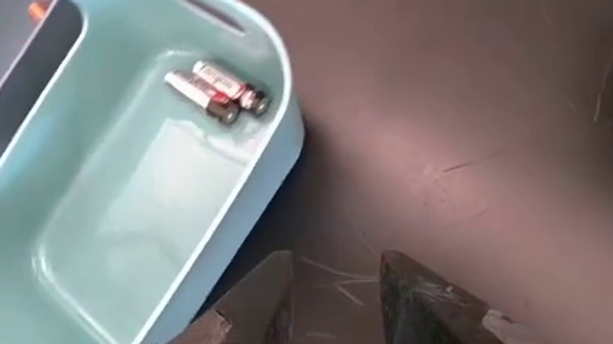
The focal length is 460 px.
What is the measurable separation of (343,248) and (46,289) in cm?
18.8

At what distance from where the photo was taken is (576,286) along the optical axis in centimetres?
21.6

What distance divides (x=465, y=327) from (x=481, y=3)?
0.23 m

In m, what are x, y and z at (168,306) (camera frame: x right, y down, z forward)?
(-0.057, 0.055, 0.184)

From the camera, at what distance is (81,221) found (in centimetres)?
28.6

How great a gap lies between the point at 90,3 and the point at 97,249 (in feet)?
0.47

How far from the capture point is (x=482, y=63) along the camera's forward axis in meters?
0.25

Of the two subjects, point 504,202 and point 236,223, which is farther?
point 504,202

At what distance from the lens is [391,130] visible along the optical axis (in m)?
0.25

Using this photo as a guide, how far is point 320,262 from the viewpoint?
0.25 meters

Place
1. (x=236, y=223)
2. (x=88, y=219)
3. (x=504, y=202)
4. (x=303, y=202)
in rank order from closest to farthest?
(x=236, y=223), (x=504, y=202), (x=303, y=202), (x=88, y=219)

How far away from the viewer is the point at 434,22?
0.852 ft

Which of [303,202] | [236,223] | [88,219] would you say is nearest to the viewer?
[236,223]

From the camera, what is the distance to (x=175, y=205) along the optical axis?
273 millimetres

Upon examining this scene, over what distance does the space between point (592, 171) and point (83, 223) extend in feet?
0.94

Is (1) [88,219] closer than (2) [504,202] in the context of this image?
No

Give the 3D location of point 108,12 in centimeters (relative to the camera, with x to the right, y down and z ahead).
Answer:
(-10.7, -8.6, 24.9)

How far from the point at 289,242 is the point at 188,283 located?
0.247ft

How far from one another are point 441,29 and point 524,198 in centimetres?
10.0

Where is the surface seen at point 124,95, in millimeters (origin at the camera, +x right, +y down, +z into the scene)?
(-115, -48, 289)

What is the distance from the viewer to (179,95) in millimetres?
286

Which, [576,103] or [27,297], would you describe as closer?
[576,103]

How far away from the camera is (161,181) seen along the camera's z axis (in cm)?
27.8
